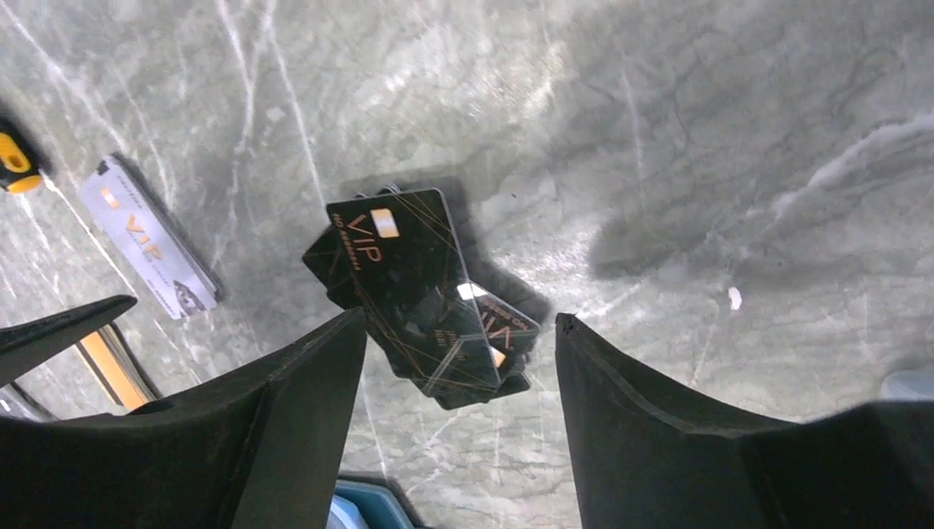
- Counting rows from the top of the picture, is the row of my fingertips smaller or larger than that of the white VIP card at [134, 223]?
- larger
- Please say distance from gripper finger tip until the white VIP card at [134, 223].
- approx. 210 mm
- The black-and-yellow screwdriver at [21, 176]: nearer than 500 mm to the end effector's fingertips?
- yep
